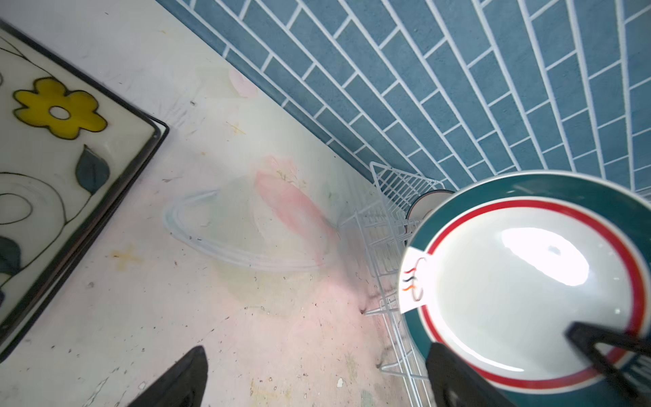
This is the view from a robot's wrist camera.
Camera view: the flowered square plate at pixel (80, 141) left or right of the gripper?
Should be left.
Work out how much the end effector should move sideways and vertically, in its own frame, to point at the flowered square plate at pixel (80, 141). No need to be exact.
The sideways and vertical offset from the gripper's axis to the flowered square plate at pixel (80, 141) is 19 cm left and 6 cm up.
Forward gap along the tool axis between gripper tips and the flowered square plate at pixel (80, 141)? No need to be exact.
The flowered square plate at pixel (80, 141) is 14 cm ahead.
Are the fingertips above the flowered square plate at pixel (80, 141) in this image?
No.
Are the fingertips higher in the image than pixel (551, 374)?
Yes.
